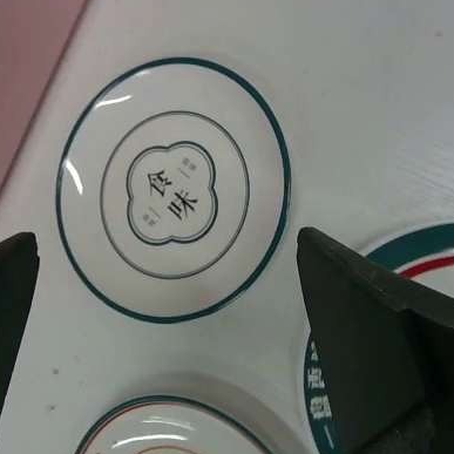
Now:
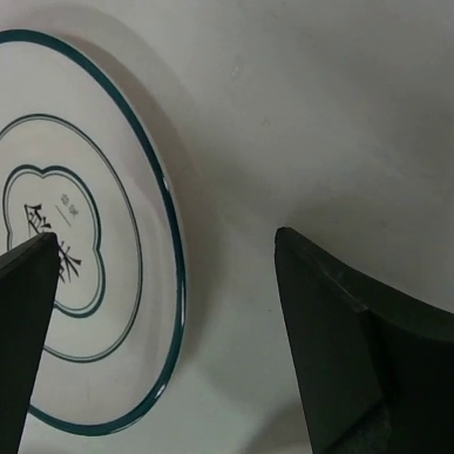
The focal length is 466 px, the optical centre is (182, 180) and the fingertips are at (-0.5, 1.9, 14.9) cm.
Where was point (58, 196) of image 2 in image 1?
[179, 161]
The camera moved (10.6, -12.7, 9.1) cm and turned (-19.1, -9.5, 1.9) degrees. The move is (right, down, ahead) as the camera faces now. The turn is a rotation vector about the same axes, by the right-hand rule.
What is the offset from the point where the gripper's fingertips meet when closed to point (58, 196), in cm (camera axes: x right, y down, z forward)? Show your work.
In image 1: (179, 161)
Lens distortion: small
Corrected for the turn = (179, 161) rotated by (19.1, 9.5, -1.9) degrees = (257, -6)
Shift in y = -6 − 196 = -202 px
Pixels from centre = -6 − 180 = -186 px
Depth = (focal length × move down − pixels from centre × move ahead) / shift = (466 × (-12.7) − (-186) × 9.1) / (-202) = (-5918.2 − (-1692.6)) / (-202) = -4225.6 / (-202) = 20.9 cm
Right of the camera = (x − centre x) × depth / focal length = (58 − 182) × 20.9 / 466 = -5.6 cm
Down from the camera = (y − centre y) × depth / focal length = (196 − 180) × 20.9 / 466 = 0.7 cm
Offset = (right, down, depth) − fingertips = (-5.6, 0.7, 20.9) − (-0.5, 1.9, 14.9) = (-5.1, -1.2, 6.0) cm
Would the fingertips close on that exact spot? no
